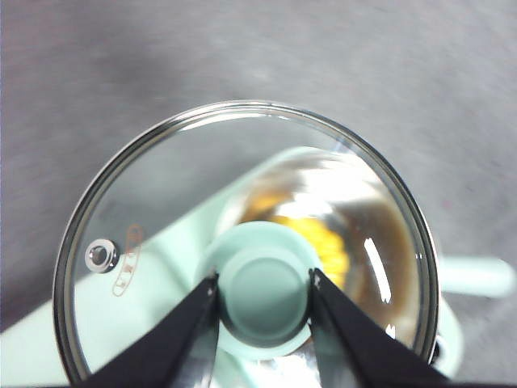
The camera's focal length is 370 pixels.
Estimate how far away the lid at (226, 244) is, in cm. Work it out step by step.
Real span ≈ 15.5 cm
Endpoints: (62, 244), (431, 244)
Span in pixels = 431 - 62 = 369 px
Depth = focal length × real span / span in pixels = 370 × 15.5 / 369 = 15.5 cm
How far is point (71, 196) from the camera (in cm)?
35.8
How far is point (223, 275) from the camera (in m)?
0.110
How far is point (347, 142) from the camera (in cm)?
17.0
